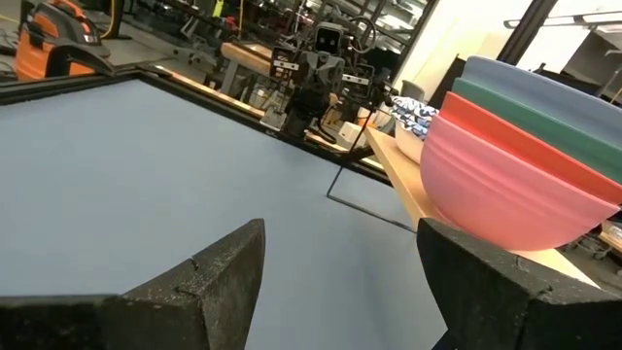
Straight-line distance, the surface at [328, 68] to the surface at [476, 31]: 373 centimeters.
Out of the surface at [436, 30] and the surface at [155, 143], the one further from the camera is the surface at [436, 30].
The surface at [513, 261] has a depth from the camera of 7 centimeters.
